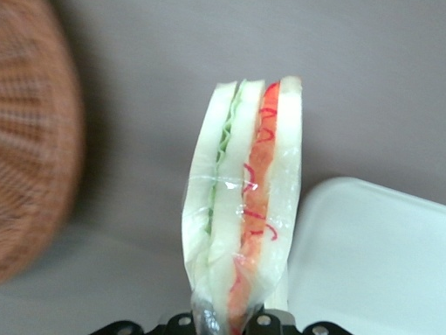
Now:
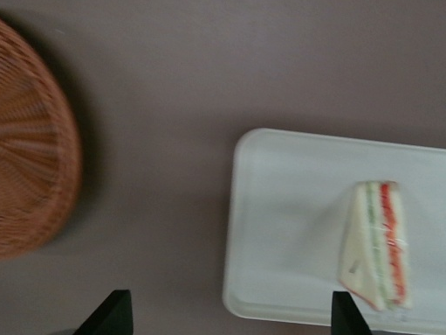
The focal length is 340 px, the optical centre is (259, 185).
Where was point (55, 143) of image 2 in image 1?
[43, 141]
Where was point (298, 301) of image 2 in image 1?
out of view
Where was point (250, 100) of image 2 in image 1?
[336, 129]
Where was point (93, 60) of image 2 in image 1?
[124, 34]
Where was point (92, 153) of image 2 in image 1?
[95, 164]
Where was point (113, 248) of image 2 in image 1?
[97, 300]
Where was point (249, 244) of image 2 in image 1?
hidden
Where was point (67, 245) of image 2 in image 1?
[32, 285]
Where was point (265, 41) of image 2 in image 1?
[378, 50]
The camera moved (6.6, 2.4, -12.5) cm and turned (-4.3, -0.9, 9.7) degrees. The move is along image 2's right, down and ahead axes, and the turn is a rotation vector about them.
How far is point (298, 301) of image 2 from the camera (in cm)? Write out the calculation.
Match in image 1: out of view, so can't triangulate
Estimated depth ≈ 47.3 cm
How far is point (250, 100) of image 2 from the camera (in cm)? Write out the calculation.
Match in image 1: (336, 129)
Lens distortion: small
With the camera's turn undone = (336, 129) rotated by (4.3, 0.9, -9.7) degrees = (330, 89)
Parallax in x = 330 - 250 = 80 px
Pixels from centre = 330 - 259 = 71 px
Depth = (focal length × move right - pixels from centre × move ahead) / parallax = (340 × 6.6 - 71 × (-12.5)) / 80 = (2244 - (-887.5)) / 80 = 3131.5 / 80 = 39.1 cm
